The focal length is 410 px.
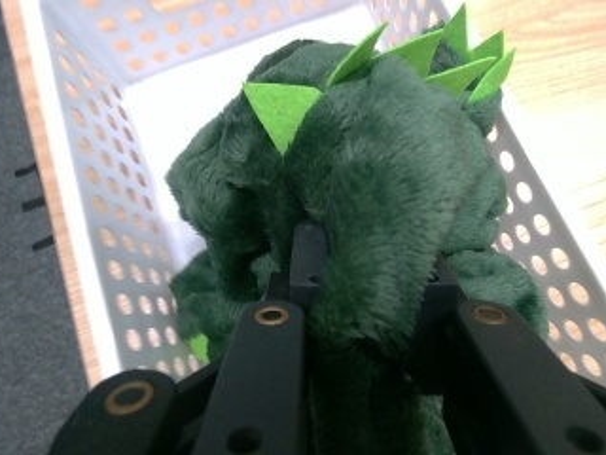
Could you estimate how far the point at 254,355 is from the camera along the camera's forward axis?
6.3cm

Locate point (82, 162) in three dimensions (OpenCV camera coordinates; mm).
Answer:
(-89, -27, 168)

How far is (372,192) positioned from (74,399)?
0.92 m

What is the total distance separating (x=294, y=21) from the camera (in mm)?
244

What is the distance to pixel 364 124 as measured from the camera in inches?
3.27

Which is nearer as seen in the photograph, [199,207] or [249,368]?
[249,368]

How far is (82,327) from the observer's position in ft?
0.73

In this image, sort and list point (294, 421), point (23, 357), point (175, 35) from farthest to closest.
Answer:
point (23, 357), point (175, 35), point (294, 421)

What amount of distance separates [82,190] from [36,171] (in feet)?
2.97

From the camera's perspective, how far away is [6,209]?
89.5 cm

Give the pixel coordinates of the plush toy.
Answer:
[385, 162]

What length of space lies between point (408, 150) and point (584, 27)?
0.803ft

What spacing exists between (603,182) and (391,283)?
0.21 m

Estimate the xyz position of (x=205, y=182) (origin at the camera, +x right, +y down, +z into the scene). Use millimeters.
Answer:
(-29, -13, 125)

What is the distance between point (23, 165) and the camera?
0.91 meters

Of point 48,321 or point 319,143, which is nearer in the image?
point 319,143

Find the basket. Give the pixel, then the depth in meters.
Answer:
[101,190], 0.175 meters

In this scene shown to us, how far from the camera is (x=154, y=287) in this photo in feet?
0.62

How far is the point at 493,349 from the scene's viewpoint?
0.06m
